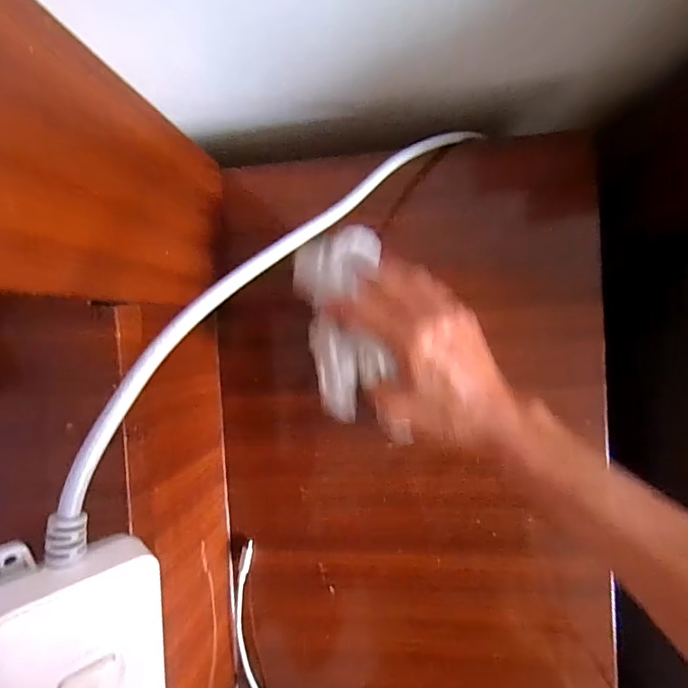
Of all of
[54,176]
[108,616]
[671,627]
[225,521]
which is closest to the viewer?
[108,616]

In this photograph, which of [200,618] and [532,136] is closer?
[200,618]

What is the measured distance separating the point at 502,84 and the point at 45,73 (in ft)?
1.31

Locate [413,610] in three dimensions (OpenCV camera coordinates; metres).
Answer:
(0.111, 0.426, 0.709)

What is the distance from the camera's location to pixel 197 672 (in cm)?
31.8

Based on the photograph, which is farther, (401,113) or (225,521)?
(401,113)

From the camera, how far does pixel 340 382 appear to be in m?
0.29

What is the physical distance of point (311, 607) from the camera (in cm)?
72.7

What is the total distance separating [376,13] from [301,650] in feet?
2.90

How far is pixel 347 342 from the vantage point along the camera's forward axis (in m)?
0.29

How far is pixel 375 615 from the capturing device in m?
0.72

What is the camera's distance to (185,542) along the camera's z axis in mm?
315

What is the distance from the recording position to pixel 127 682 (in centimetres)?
16.0

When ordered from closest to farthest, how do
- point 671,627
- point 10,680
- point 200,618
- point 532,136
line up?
1. point 10,680
2. point 671,627
3. point 200,618
4. point 532,136

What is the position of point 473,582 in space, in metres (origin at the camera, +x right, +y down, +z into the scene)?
(0.199, 0.369, 0.684)

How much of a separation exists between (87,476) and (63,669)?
60 millimetres

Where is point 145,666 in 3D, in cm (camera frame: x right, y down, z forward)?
(-7.4, 12.0, 16.5)

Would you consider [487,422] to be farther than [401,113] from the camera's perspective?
No

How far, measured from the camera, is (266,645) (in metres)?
0.70

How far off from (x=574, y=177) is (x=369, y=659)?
735 mm

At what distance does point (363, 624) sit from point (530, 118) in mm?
746

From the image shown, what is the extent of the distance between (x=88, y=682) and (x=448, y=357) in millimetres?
211

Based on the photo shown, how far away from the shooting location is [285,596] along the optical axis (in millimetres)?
728
